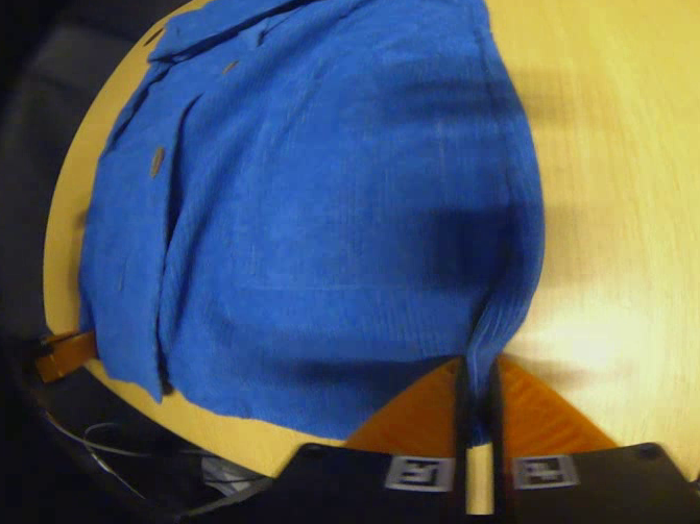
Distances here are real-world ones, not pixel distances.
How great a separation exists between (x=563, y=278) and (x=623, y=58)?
0.569 feet

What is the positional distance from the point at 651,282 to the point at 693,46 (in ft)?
0.75

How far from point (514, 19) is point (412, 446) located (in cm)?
27.6

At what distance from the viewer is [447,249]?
0.14 metres

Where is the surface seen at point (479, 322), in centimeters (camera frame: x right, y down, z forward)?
(5.1, 2.9, 12.6)

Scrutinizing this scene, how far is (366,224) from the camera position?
15.2 centimetres

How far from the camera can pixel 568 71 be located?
13.4 centimetres

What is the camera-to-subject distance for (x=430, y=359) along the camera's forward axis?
0.436 feet

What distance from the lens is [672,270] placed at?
0.10m

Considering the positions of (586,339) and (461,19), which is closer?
(586,339)

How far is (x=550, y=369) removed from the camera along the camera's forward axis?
0.12 meters

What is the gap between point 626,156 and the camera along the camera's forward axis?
0.12 metres

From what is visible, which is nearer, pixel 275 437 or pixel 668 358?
pixel 668 358

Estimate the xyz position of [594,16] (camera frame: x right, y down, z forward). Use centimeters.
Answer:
(15.4, -21.0, 13.1)

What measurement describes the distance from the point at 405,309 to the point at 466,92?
0.13m

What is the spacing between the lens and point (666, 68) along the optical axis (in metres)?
0.11

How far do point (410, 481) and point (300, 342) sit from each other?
103 millimetres

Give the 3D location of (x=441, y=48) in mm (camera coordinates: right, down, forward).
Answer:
(41, -142, 155)

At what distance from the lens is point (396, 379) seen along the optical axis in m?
0.14

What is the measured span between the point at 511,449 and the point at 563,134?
6.30 inches

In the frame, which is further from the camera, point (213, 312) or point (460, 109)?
point (213, 312)
